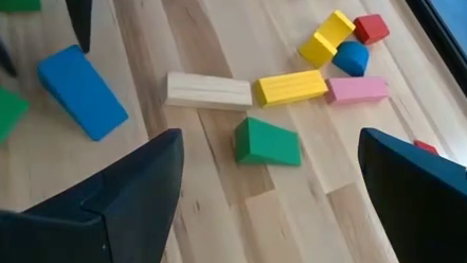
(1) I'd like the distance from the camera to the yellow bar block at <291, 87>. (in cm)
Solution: It's roughly 31.9 cm from the lens.
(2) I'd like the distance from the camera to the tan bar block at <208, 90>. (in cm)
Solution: It's roughly 28.2 cm from the lens.
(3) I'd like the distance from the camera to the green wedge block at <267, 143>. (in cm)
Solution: It's roughly 27.5 cm from the lens.
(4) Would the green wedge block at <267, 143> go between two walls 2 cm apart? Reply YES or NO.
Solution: NO
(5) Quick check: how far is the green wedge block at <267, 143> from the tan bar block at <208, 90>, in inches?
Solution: Straight line: 2.5 in.
